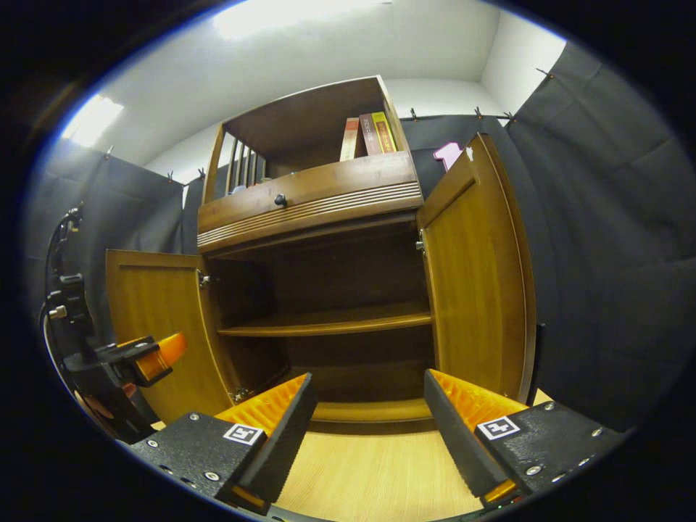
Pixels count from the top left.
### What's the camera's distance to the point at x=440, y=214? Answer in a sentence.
It's about 29.7 centimetres away.

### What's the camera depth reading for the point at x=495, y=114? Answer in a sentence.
It's about 86.9 centimetres away.

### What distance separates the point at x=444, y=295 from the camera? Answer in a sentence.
That's 34.1 centimetres.

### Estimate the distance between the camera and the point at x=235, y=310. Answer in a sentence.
It's about 65.1 centimetres away.

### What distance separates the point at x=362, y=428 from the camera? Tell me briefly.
Approximately 50.7 centimetres.

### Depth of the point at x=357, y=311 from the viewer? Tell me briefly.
Depth: 65.0 centimetres.

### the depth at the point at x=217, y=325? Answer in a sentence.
It's 56.1 centimetres away.

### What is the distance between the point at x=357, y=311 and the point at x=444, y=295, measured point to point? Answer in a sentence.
I get 35.0 centimetres.

